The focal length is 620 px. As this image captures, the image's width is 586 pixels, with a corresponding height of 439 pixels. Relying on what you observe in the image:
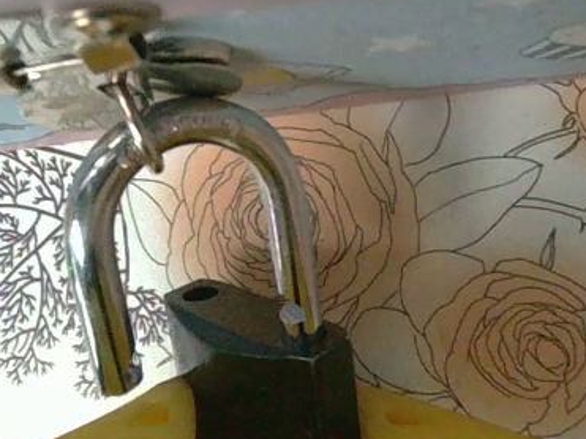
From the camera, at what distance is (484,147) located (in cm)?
9.6

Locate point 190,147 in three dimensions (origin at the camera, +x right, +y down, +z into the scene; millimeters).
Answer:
(-17, -12, 104)

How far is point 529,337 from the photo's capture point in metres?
0.096

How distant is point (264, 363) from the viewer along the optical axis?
0.079 meters

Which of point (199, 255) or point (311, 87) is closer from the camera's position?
point (311, 87)

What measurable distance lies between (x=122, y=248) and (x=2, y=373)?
3.3 cm

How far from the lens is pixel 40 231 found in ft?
0.359

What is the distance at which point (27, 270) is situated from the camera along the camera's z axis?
110mm

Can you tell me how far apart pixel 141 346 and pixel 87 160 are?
0.150 ft

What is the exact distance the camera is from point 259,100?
0.088 meters

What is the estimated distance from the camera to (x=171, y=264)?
0.105 m

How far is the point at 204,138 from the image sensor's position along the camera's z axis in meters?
0.074

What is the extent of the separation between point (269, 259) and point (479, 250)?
1.31 inches

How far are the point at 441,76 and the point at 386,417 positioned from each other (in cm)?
4.6

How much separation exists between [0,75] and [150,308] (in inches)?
2.08

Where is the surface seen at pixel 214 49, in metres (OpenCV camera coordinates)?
(-0.008, -0.018, 0.063)

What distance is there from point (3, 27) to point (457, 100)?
0.068 metres

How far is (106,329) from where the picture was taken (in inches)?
2.98

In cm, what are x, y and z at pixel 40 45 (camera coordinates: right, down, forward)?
(-2.4, -1.6, 5.6)

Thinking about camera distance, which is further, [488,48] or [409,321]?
[409,321]

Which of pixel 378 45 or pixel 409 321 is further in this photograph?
pixel 409 321
